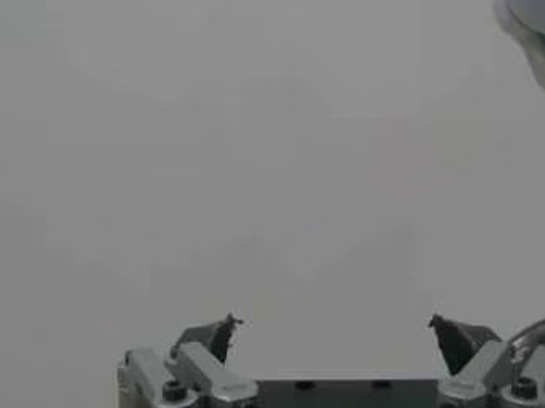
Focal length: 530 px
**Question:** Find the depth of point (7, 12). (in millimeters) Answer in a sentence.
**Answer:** The range from the camera to point (7, 12) is 768 millimeters.

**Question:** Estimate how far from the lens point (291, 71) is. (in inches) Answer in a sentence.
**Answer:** From where the picture was taken, point (291, 71) is about 30.7 inches away.

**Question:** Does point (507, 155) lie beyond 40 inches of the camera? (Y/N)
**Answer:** N

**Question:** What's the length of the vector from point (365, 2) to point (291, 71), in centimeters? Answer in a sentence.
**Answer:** The Euclidean distance from point (365, 2) to point (291, 71) measures 16.9 centimeters.

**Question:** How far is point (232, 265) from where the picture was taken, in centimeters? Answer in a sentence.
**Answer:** The z-distance from the camera to point (232, 265) is 71.6 centimeters.

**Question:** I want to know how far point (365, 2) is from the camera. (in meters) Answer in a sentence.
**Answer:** The distance between the lens and point (365, 2) is 0.813 meters.

